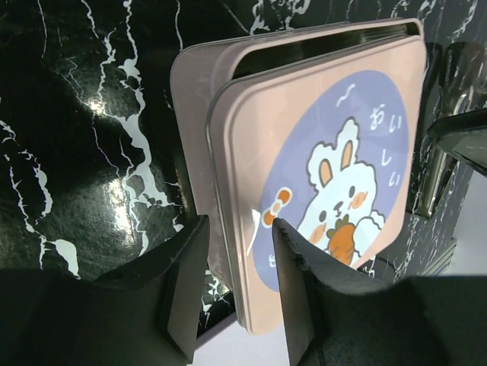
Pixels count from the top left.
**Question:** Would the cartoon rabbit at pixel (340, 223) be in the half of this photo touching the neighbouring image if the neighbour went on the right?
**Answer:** yes

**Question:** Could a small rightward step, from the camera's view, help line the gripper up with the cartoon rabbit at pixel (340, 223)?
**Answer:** yes

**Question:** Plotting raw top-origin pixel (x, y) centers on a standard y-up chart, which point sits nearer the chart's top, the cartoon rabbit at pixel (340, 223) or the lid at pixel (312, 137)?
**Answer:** the cartoon rabbit

